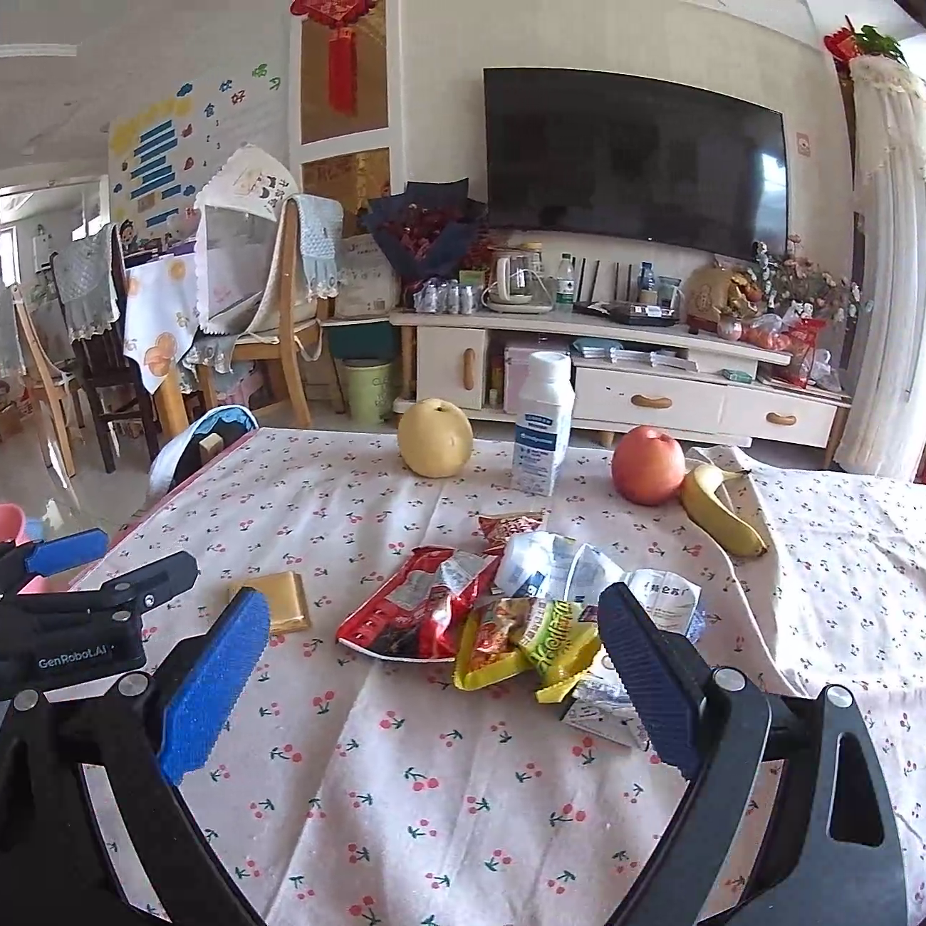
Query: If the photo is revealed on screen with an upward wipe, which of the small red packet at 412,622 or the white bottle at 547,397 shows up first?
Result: the small red packet
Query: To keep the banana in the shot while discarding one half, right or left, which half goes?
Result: left
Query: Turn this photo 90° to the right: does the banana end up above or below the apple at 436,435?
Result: below
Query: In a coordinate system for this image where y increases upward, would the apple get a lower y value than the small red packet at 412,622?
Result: no
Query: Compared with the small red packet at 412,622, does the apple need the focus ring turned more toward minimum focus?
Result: no
